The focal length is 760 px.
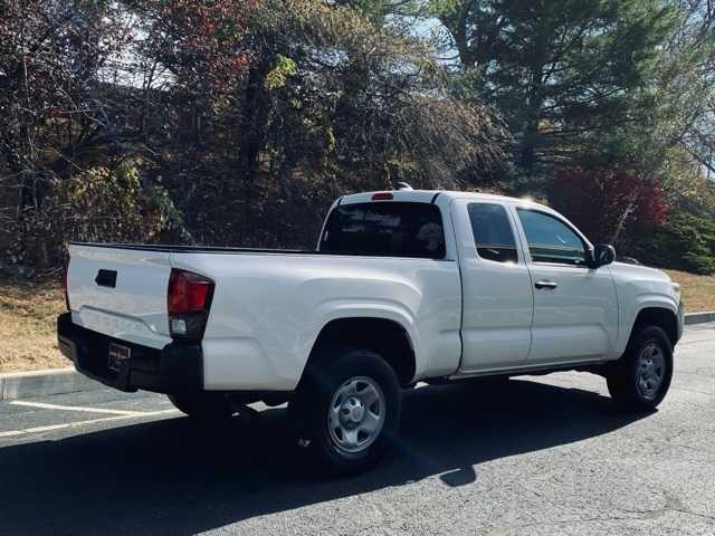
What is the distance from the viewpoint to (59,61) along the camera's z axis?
10328 mm

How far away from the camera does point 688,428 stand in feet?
21.6

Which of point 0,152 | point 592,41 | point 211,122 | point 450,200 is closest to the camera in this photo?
point 450,200

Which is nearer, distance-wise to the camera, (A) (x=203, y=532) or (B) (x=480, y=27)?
(A) (x=203, y=532)

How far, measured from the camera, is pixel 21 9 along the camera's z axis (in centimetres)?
973

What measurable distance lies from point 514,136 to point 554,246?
16002 millimetres

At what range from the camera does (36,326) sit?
9023 mm

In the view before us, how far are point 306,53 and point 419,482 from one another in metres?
10.0

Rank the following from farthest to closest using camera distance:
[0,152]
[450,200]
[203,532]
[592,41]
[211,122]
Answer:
[592,41], [211,122], [0,152], [450,200], [203,532]

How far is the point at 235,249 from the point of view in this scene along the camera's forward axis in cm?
488

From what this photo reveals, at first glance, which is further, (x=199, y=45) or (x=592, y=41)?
(x=592, y=41)

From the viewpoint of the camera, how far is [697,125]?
27.9 m

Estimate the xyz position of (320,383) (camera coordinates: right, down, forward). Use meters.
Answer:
(-0.23, 0.72, 4.75)

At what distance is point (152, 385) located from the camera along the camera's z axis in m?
4.31

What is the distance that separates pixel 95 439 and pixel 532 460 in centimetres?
325

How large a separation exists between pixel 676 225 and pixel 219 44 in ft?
60.5

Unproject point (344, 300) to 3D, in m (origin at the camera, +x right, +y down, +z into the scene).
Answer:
(-0.08, 0.21, 4.79)

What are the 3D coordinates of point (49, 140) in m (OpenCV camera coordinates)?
(-4.64, -1.93, 11.49)

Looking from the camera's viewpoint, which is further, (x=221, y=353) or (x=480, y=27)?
(x=480, y=27)

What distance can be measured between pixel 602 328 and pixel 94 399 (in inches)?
185

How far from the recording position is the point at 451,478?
200 inches

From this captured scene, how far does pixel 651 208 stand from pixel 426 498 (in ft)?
67.8

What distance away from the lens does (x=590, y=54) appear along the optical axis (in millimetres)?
21547
